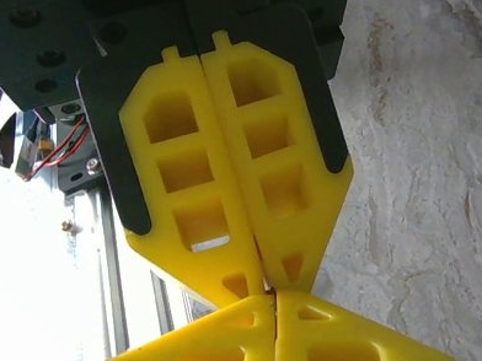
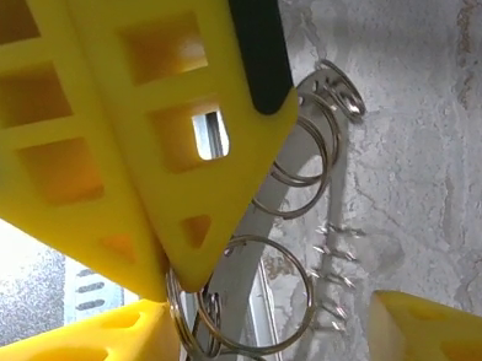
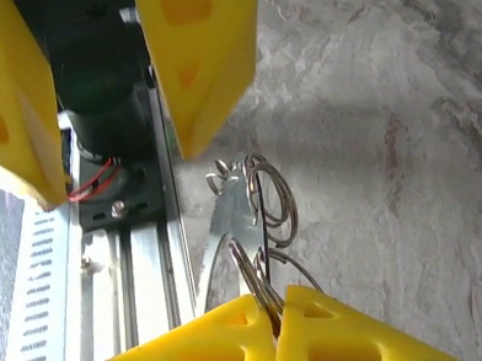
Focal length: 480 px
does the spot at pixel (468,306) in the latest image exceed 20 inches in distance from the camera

no

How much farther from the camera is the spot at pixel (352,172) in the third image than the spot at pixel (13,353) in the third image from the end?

3.2 inches

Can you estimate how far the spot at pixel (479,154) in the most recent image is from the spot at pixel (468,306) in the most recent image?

5.9 inches

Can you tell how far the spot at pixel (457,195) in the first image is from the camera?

11.4 inches

